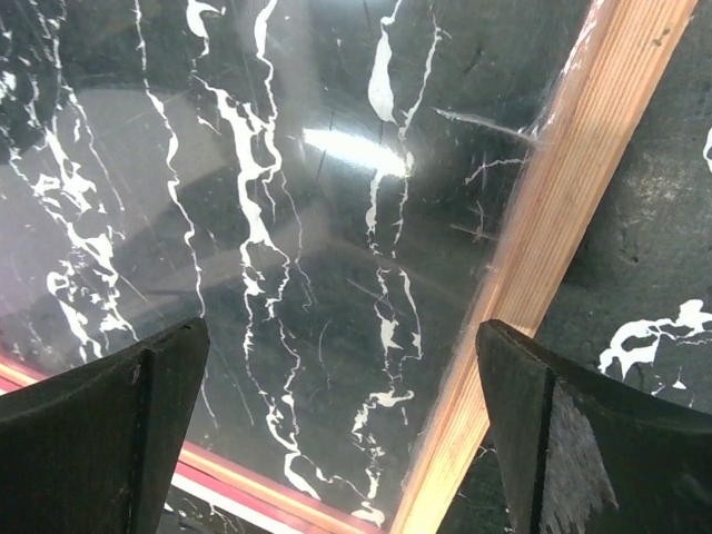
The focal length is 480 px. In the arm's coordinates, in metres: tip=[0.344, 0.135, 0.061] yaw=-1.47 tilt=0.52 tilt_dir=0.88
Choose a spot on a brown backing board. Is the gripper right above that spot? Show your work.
Brown backing board: at (633, 28)
Going straight down, the gripper lands at: (387, 261)
Error right in the image ≈ 0.066 m
Error up in the image ≈ 0.083 m
Image right, in the arm's axes = (cos(yaw), sin(yaw)) = (cos(-1.47), sin(-1.47)) = (0.101, -0.995)
Image up, in the arm's axes = (-sin(yaw), cos(yaw)) = (0.995, 0.101)
Move = error right × image right + error up × image up = 0.066 × (0.101, -0.995) + 0.083 × (0.995, 0.101) = (0.089, -0.057) m
Target = tip + move = (0.344, 0.135) + (0.089, -0.057) = (0.433, 0.078) m
Length of the move = √(0.089² + (-0.057)²) = 0.106 m
Lined up (within 0.02 m)? 0.106 ≥ 0.02, so no
